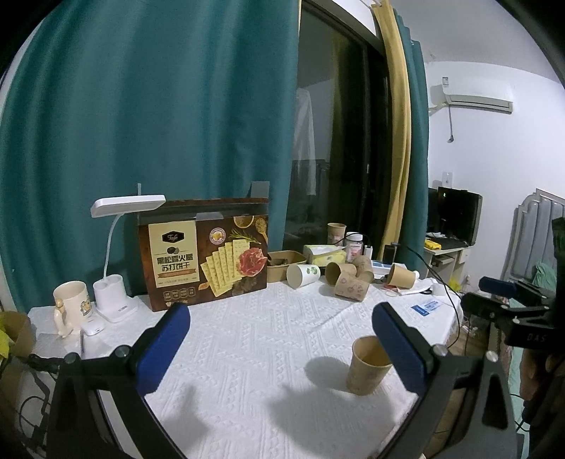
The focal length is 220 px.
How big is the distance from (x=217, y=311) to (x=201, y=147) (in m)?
0.435

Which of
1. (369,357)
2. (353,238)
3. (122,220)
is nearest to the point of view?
(369,357)

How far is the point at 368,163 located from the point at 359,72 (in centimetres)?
67.4

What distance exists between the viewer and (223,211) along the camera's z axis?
0.494 meters

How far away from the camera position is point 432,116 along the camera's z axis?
5.150 feet

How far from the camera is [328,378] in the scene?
0.306 metres

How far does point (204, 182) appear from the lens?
0.573 m

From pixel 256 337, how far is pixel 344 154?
125.7 centimetres

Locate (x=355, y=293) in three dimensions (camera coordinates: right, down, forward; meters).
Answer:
(0.201, 0.139, 0.536)

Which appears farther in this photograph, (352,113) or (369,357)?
(352,113)

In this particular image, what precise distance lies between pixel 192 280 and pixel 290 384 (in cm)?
32.5

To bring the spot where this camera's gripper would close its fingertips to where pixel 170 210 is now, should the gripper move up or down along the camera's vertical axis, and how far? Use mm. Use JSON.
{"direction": "up", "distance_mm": 99}

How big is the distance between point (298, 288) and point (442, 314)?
0.438 m

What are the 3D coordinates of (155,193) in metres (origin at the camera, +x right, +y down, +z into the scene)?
(-0.318, -0.122, 0.483)

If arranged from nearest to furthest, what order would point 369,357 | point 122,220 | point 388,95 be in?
1. point 369,357
2. point 122,220
3. point 388,95

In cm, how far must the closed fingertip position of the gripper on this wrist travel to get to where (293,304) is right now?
43.3

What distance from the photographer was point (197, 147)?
1.709 feet

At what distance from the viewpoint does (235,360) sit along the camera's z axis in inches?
13.40

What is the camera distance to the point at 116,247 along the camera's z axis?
18.08 inches

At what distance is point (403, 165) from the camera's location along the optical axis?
984 millimetres

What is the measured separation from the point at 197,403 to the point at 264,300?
1.106ft

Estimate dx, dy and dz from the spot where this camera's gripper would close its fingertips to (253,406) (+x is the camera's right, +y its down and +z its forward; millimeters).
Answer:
(-38, 207, 117)

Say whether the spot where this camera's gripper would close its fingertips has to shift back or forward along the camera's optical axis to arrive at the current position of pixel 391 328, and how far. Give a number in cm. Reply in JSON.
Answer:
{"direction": "back", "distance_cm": 4.4}

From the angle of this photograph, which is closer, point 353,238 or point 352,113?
point 353,238

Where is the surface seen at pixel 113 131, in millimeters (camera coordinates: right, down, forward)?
(-401, -266, 360)

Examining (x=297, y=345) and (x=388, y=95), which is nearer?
(x=297, y=345)

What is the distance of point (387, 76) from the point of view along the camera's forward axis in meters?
0.971
